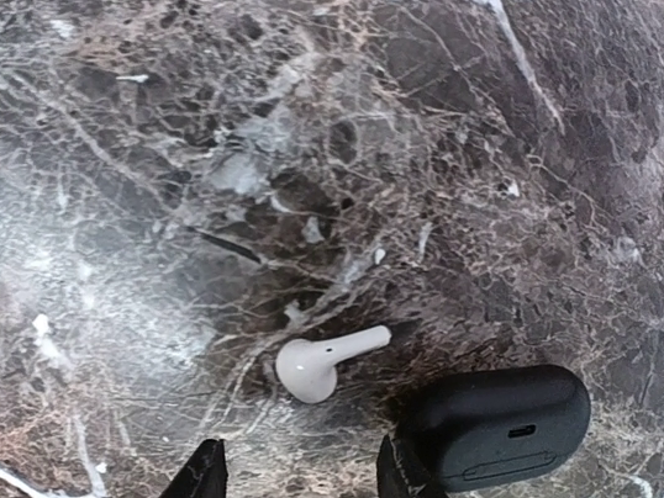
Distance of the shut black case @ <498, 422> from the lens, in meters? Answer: About 0.105 m
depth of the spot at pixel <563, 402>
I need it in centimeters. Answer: About 10.9 cm
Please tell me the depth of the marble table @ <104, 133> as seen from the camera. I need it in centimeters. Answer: About 9.9 cm
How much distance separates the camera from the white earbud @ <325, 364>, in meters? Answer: About 0.105 m
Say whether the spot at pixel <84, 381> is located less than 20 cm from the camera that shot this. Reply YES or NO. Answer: YES
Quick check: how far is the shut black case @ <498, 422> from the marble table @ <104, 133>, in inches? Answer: About 5.3 in
